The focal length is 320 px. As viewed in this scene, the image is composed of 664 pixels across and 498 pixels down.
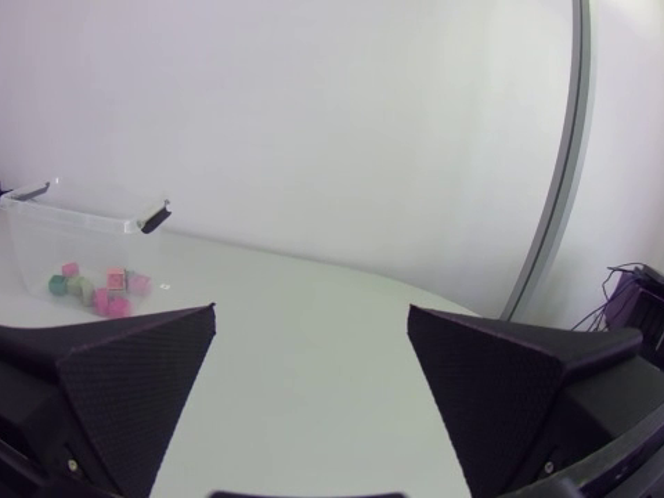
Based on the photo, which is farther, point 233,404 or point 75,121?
point 75,121

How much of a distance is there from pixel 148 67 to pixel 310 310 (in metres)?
0.73

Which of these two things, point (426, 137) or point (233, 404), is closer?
point (233, 404)

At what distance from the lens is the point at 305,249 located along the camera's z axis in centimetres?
82.8

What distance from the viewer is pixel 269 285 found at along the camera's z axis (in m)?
0.64

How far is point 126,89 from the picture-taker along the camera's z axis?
2.055ft

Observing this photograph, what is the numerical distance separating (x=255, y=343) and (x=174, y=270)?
26.6cm

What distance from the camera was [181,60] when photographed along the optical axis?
61.9 cm

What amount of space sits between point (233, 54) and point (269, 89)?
0.434ft

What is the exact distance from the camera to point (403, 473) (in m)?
0.29

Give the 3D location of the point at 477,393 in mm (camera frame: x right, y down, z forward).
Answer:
(36, 35, 65)

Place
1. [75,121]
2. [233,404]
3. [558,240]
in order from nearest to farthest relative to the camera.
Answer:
1. [233,404]
2. [558,240]
3. [75,121]

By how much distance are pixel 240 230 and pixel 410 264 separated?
18.65 inches

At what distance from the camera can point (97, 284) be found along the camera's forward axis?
0.37m

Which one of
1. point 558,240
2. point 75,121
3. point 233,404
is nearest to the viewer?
point 233,404

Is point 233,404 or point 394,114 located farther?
point 394,114

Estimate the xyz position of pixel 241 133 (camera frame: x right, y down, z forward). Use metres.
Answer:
(-0.219, -0.280, 0.706)

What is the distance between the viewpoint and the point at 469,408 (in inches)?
2.65

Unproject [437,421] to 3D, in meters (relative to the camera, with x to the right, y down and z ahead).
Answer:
(0.150, 0.241, 0.376)

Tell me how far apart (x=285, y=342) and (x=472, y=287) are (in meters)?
0.67

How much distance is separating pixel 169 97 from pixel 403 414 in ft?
2.75

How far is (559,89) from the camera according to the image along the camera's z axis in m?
0.69

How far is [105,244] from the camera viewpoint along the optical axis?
13.71 inches
